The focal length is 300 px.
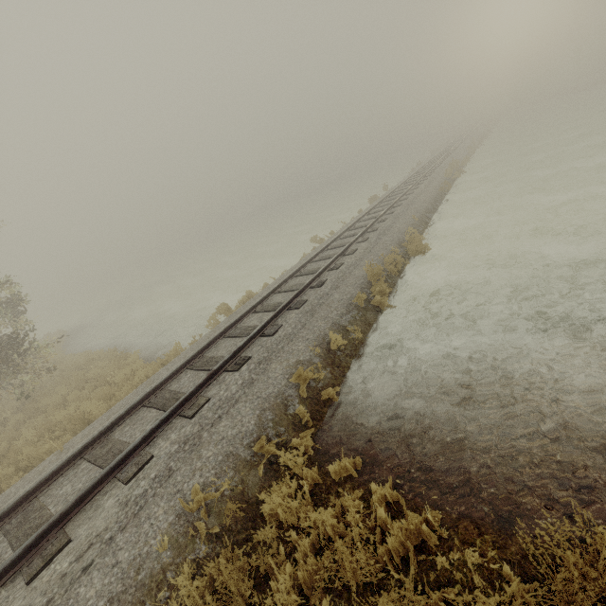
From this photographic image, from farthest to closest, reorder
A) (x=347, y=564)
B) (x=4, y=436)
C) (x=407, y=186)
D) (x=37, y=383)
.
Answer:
(x=407, y=186), (x=37, y=383), (x=4, y=436), (x=347, y=564)

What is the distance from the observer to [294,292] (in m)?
10.5

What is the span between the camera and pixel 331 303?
28.9ft

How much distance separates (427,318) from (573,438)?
4052 millimetres

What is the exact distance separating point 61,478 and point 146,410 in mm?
1791

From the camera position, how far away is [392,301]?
29.5 feet

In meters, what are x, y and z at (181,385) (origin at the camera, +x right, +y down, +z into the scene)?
(-2.97, 2.02, 7.40)

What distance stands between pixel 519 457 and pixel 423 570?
1806 mm

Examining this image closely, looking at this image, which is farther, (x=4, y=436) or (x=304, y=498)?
(x=4, y=436)

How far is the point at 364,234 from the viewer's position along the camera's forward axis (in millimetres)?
13875

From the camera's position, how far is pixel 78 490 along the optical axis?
17.3 ft

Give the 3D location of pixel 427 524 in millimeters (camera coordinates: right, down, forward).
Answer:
(1413, 2510, 3439)

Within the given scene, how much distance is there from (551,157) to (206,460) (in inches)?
1002

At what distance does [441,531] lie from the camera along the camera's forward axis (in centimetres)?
330

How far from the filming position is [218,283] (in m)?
22.0

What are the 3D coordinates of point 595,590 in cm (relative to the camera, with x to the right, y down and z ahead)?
(228, 225, 237)

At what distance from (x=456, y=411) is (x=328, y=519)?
2.57m

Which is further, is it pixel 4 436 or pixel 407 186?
pixel 407 186

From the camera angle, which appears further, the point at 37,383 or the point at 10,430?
the point at 37,383

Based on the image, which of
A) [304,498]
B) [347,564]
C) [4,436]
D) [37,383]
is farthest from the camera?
[37,383]

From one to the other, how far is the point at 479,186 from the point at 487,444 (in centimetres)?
2044

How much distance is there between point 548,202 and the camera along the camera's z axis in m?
12.5

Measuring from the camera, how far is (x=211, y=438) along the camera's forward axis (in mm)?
5426
